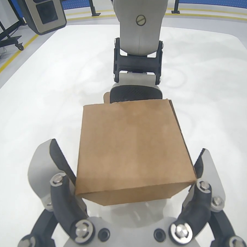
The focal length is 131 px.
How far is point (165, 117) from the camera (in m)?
0.114
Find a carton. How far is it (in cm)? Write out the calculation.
Location: (133, 150)
Edge pixels: (78, 156), (186, 147)
Apparent size = √((186 − 78)² + (156 − 147)²) = 108 px
Actual size ≈ 8.2 cm
Distance from the camera = focal length × actual size ÷ apparent size = 131 × 8.2 ÷ 108 = 9.9 cm
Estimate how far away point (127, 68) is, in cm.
13.2
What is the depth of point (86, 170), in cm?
9.2
